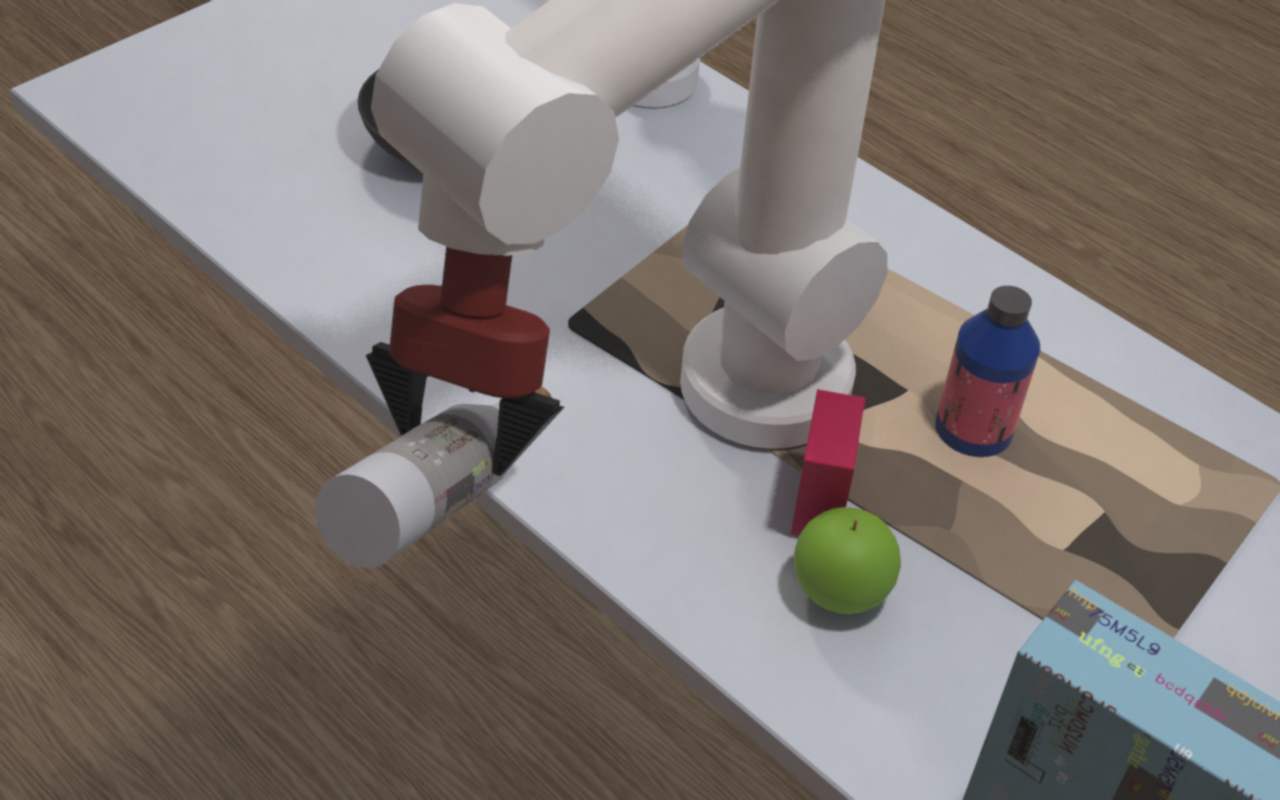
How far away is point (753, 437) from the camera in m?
1.25

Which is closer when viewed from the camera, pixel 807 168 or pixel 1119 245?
pixel 807 168

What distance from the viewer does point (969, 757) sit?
42.68 inches

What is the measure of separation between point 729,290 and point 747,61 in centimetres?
191.3

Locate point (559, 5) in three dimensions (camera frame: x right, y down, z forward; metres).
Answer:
(-0.047, -0.231, 0.961)

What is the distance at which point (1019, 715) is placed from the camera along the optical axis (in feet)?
2.98

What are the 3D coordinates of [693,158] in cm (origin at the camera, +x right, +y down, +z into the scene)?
(4.9, -22.2, 150.7)

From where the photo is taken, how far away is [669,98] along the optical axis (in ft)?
5.08

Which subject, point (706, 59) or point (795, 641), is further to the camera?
point (706, 59)

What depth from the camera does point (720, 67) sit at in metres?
3.00

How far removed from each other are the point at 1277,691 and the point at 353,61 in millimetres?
1000

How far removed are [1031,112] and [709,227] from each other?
192.2 cm

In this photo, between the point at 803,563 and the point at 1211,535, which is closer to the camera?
the point at 803,563

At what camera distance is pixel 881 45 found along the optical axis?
3072 millimetres

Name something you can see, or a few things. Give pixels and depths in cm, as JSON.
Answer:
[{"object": "box", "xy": [828, 456], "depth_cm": 114.5}]

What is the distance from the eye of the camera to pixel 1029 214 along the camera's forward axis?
275.1 centimetres

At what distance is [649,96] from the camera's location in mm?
1543

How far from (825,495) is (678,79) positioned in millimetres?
533
